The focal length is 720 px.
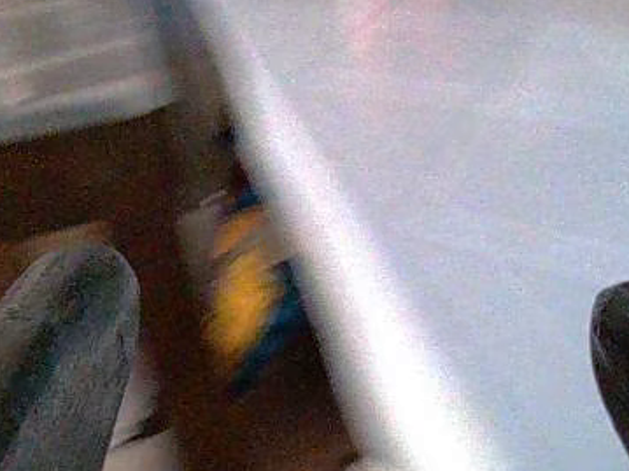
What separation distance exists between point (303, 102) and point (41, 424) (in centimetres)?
30.8

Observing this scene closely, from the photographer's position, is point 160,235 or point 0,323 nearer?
point 0,323

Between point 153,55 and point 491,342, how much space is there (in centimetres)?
32.3

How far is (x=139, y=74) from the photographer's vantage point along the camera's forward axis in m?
0.41

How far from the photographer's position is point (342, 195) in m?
0.28

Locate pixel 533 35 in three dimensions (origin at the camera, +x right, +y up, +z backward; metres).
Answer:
(0.124, 0.113, -0.404)

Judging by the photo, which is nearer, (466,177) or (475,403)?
(475,403)

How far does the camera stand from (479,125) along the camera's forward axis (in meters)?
0.31

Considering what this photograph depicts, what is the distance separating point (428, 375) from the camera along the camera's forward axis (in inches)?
7.48

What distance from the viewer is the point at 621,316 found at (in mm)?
94

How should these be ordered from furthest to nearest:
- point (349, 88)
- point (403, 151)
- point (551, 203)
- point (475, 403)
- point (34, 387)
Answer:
point (349, 88)
point (403, 151)
point (551, 203)
point (475, 403)
point (34, 387)

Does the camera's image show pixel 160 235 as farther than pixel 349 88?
Yes

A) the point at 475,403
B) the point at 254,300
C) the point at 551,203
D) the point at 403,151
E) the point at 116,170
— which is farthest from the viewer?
the point at 254,300

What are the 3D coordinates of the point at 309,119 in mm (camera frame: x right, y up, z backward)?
(-3, 55, -342)

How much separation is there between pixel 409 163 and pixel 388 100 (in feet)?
0.23

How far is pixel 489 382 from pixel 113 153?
0.30 meters

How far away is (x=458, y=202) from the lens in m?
0.26

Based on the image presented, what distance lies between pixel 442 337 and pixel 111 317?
12.8 cm

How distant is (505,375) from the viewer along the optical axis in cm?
18.5

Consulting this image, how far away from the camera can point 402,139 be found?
31.2cm

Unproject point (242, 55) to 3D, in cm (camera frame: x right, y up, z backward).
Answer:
(-4.5, 11.3, -44.9)

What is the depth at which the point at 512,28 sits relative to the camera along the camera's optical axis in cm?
42.1

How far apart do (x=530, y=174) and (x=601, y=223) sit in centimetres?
4.1
